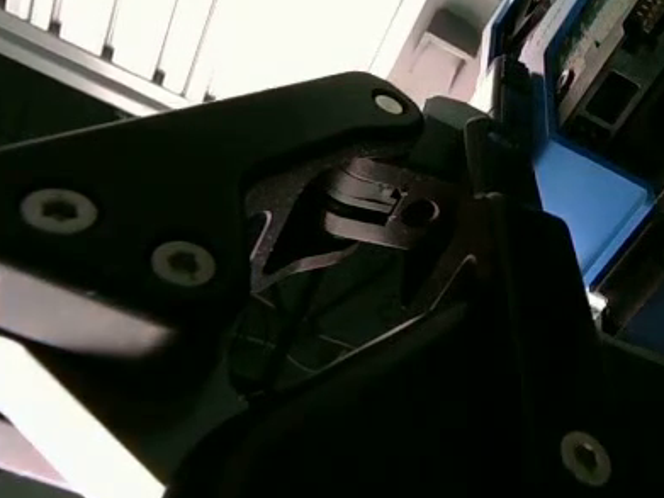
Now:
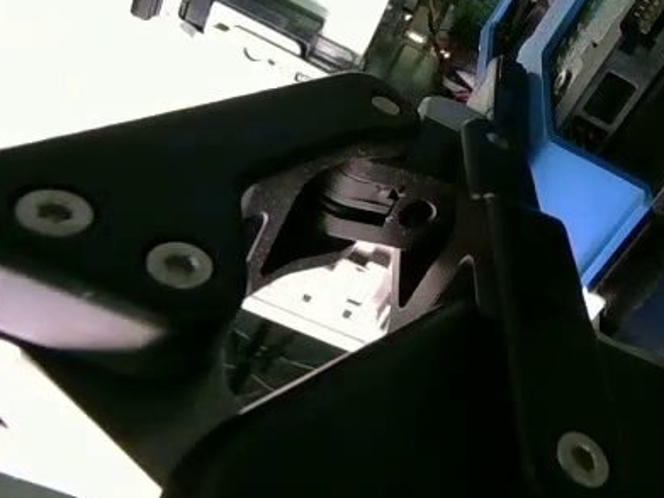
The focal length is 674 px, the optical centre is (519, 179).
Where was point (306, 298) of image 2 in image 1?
hidden
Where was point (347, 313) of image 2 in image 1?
hidden
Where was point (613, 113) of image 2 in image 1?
moved
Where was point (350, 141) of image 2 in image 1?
on the gripper
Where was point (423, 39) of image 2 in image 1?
out of view
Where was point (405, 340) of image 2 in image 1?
on the gripper
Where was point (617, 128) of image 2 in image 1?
moved
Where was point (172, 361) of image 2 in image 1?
on the gripper
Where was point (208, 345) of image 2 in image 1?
on the gripper
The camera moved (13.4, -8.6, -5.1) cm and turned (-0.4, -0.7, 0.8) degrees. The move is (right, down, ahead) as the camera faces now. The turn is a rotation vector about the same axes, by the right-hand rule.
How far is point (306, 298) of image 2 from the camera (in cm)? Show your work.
Match in image 1: hidden, so can't triangulate
Depth by eye ≈ 62.0 cm
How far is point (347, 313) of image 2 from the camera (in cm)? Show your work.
Match in image 1: hidden, so can't triangulate
Depth by eye ≈ 62.6 cm
